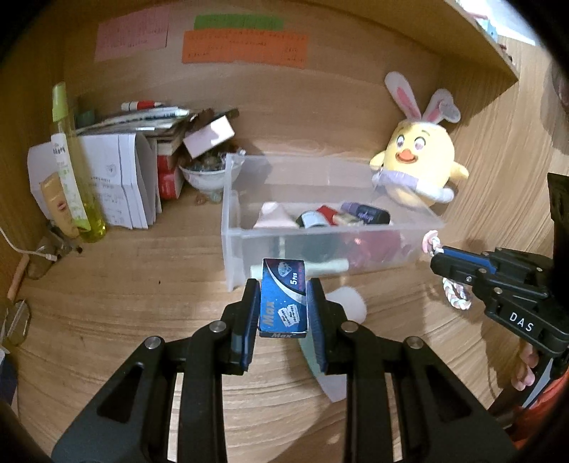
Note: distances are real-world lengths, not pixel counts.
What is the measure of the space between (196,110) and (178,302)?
12.03 inches

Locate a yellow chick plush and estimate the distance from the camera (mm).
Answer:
(418, 167), 320 mm

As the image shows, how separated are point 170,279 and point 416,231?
273 millimetres

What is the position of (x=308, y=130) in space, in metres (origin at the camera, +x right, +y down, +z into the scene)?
(0.047, -0.189, 0.384)

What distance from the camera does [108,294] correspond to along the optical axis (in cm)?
17.2

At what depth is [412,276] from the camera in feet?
0.826

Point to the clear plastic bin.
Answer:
(234,249)

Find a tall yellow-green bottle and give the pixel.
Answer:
[71, 171]

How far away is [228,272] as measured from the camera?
18.9cm

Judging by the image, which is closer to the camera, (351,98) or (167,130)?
(167,130)

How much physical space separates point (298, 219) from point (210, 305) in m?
0.133

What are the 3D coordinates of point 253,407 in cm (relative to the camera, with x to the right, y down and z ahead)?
(-2.4, 13.5, 12.6)

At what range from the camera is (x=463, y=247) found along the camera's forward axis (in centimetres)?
31.8

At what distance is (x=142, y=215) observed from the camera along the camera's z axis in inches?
9.42

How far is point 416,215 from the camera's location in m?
0.268

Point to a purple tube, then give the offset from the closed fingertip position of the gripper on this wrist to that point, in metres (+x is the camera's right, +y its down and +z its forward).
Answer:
[364, 213], offset (0.106, -0.057, 0.145)

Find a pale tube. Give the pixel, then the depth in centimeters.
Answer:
(320, 266), 22.1 centimeters

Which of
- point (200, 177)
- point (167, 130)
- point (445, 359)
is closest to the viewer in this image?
point (445, 359)

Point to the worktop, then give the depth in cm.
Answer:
(117,285), 18.5 cm

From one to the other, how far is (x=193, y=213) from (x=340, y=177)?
23.2 cm

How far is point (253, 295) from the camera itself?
102 millimetres

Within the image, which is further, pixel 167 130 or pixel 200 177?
pixel 200 177

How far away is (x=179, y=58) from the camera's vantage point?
24.3cm
